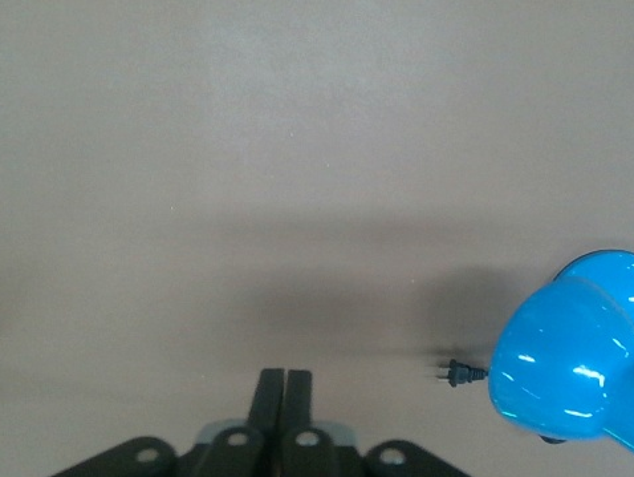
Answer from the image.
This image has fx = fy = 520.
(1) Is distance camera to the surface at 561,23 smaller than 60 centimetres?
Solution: Yep
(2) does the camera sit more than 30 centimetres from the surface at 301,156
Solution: Yep
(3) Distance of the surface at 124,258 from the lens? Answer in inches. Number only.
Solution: 21.8
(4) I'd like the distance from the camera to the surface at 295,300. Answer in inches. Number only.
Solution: 22.0
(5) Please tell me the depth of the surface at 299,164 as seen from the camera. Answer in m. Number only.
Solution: 0.530
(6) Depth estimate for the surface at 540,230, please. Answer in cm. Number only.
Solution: 54.0
